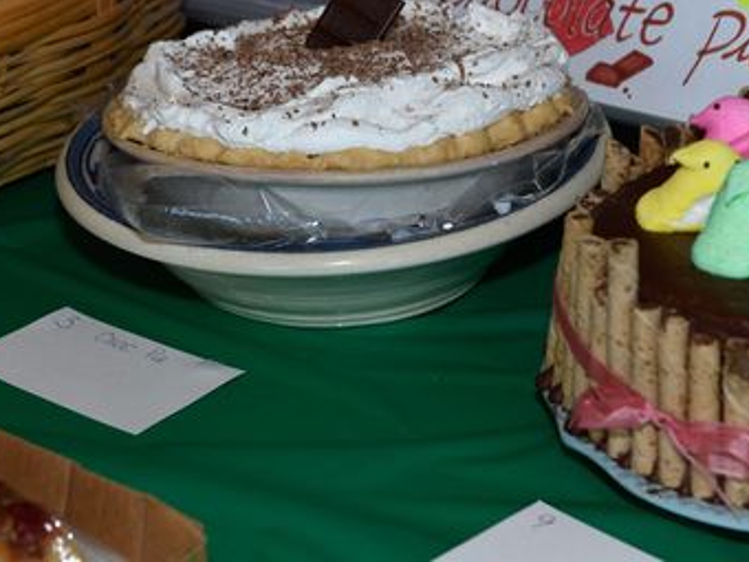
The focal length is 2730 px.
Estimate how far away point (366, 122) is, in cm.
130.5
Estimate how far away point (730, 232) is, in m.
1.16
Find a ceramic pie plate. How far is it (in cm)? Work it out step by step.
Position in the image: (320, 265)
Opposite edges: (64, 208), (593, 186)
Size in pixels = sqrt((593 - 64)^2 + (208 - 186)^2) = 529 px
True size: about 26.0 cm
Depth = focal length * true size / size in pixels = 2730 * 26.0 / 529 = 134.2 cm
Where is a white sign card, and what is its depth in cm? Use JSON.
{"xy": [628, 3], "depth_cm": 150.0}
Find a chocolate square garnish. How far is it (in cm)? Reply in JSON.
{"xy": [355, 14], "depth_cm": 139.8}
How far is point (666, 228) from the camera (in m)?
1.20
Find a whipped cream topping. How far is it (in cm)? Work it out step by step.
Position in the image: (346, 82)
Opposite edges: (122, 95), (562, 65)
Size in pixels = sqrt((562 - 122)^2 + (95 - 65)^2) = 441 px
True size: about 21.8 cm
Depth = focal length * true size / size in pixels = 2730 * 21.8 / 441 = 135.0 cm
